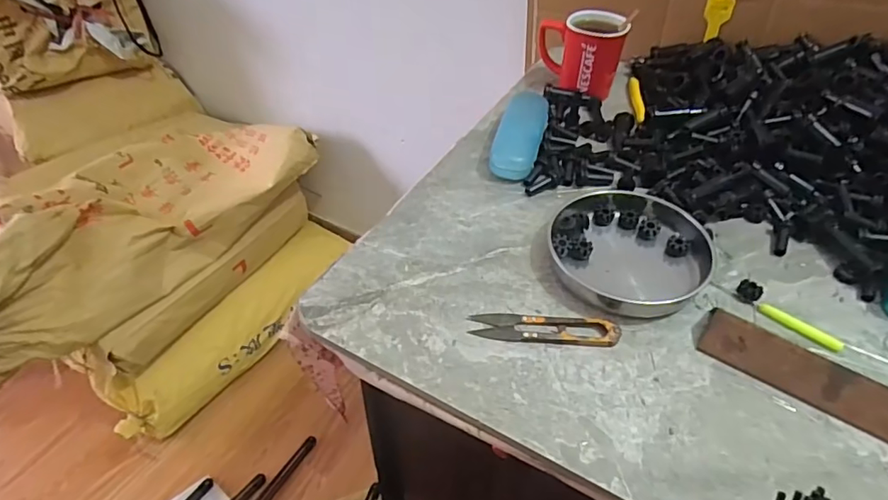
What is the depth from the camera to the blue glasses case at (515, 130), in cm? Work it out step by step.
Edges: (533, 91), (504, 180)
Physical size across the line of sight: about 10.6 cm
Apparent size = sqrt((533 - 504)^2 + (180 - 91)^2) = 94 px
Focal length: about 530 px
Distance from the camera = focal length * physical size / apparent size = 530 * 10.6 / 94 = 59.8 cm
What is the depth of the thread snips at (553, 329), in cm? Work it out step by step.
Edges: (469, 330), (620, 338)
Physical size across the line of sight: about 12.0 cm
Apparent size = sqrt((620 - 469)^2 + (338 - 330)^2) = 151 px
Distance from the camera = focal length * physical size / apparent size = 530 * 12.0 / 151 = 42.1 cm
